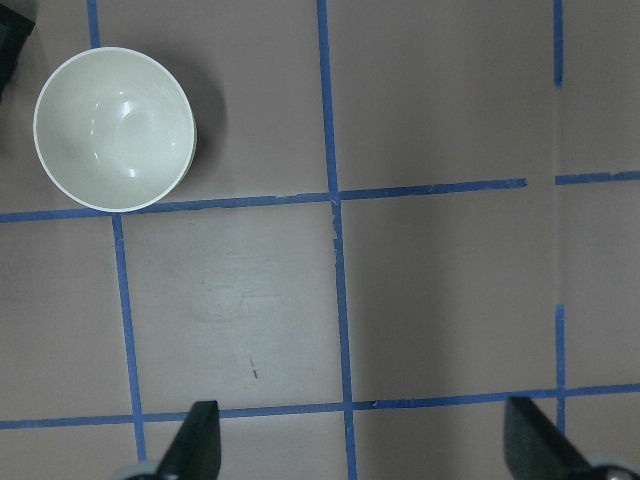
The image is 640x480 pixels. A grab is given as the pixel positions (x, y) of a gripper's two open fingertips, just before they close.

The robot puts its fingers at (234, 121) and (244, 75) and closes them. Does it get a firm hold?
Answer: No

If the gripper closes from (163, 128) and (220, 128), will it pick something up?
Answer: Yes

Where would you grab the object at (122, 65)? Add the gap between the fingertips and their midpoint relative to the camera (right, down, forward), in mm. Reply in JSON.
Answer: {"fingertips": [[130, 106], [183, 53]], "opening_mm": 75, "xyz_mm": [-165, -161, 461]}

